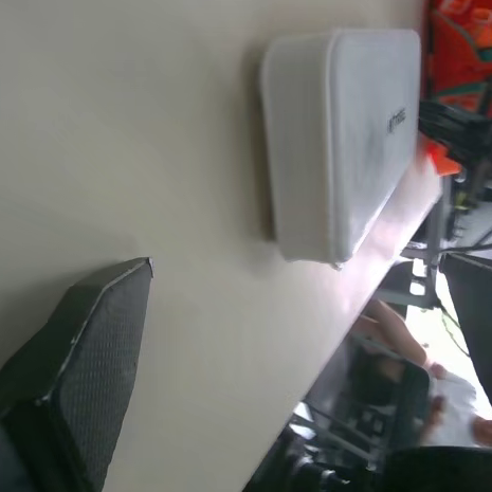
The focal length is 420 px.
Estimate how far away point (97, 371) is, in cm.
6.8
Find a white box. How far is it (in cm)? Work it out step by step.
Location: (341, 89)
Opposite edges: (340, 31), (340, 262)
Size in pixels = 262 - 31 = 231 px
True size ≈ 7.4 cm
Distance from the camera = focal length * true size / size in pixels = 420 * 7.4 / 231 = 13.5 cm
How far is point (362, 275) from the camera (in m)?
0.299
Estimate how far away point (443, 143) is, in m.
0.350
